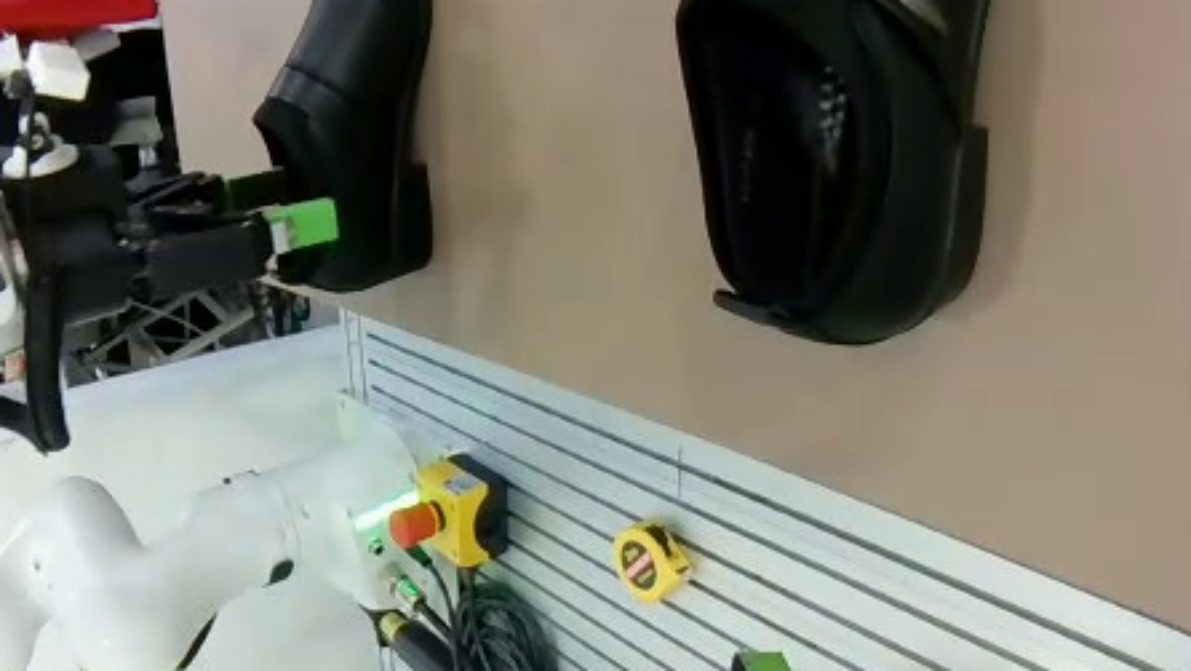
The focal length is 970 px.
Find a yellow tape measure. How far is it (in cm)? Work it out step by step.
Location: (652, 562)
Edge pixels: (620, 533), (677, 590)
Apparent size = sqrt((677 - 620)^2 + (590 - 533)^2) = 81 px
True size ≈ 6.3 cm
Depth = focal length * true size / apparent size = 970 * 6.3 / 81 = 75.4 cm
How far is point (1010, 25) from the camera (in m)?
0.277
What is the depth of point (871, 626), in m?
0.566
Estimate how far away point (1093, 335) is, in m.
0.284
